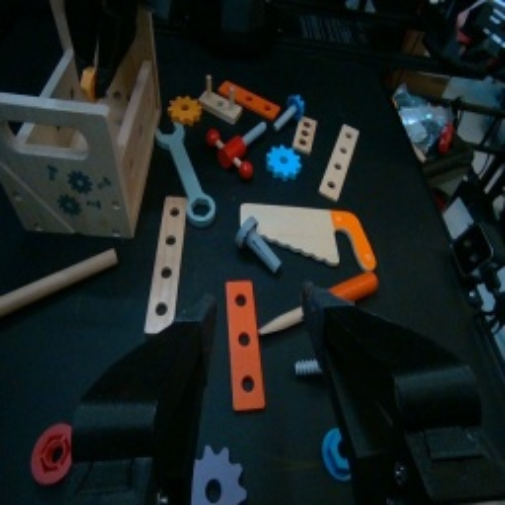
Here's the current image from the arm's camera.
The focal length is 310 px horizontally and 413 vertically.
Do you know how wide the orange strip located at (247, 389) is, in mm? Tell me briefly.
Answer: Just about 28 mm.
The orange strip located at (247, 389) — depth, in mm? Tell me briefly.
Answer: About 302 mm from the camera.
